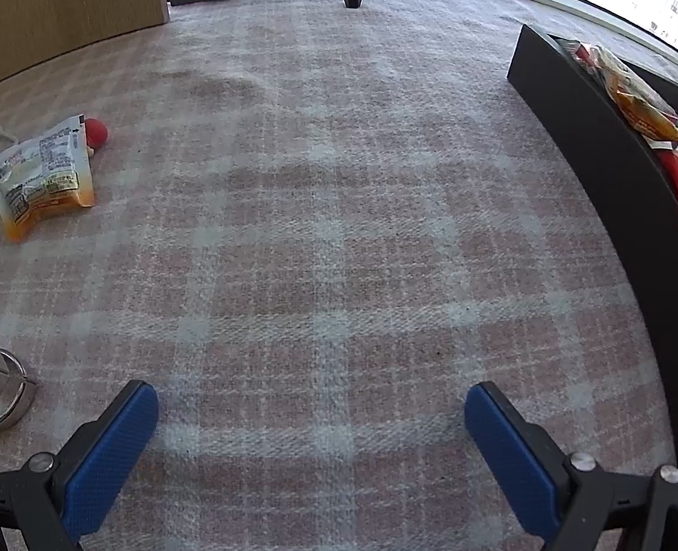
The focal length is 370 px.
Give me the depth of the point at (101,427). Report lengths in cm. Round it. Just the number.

7

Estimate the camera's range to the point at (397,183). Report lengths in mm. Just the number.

157

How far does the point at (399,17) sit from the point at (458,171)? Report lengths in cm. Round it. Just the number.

19

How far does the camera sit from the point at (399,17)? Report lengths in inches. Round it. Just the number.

10

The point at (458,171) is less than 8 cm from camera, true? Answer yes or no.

no

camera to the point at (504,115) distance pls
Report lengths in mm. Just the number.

192

